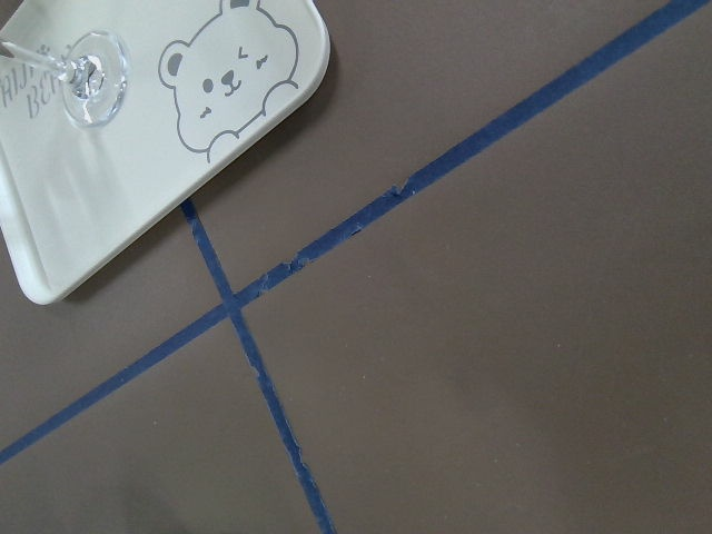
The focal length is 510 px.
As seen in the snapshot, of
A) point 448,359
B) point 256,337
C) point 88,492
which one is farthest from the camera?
point 88,492

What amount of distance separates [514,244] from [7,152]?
1.371 feet

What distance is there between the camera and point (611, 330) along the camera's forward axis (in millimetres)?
233

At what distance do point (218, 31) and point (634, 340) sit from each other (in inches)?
11.75

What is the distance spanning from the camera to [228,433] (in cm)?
32.7

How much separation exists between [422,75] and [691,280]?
0.161 metres

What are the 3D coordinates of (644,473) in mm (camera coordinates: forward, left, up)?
(226, -127, -92)

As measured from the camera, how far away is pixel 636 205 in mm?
228

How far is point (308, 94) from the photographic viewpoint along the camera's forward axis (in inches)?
11.59

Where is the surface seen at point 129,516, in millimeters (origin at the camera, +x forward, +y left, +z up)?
(366, 162, -179)

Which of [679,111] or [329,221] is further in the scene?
[329,221]

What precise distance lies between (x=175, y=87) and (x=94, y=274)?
0.147 meters

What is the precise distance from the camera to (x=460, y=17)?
263 mm

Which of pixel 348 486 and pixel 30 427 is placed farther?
pixel 30 427

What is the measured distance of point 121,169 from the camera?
36.8cm

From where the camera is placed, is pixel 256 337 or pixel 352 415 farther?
pixel 256 337

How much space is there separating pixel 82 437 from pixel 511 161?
36.3cm

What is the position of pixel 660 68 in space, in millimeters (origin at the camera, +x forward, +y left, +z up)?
(224, -133, 86)

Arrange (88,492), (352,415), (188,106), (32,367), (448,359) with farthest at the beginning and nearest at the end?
1. (32,367)
2. (88,492)
3. (188,106)
4. (352,415)
5. (448,359)

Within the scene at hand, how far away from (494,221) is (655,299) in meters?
0.079

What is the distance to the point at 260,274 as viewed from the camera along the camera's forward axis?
1.039ft

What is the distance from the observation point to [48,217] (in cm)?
40.4

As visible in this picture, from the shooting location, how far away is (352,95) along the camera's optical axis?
0.290m
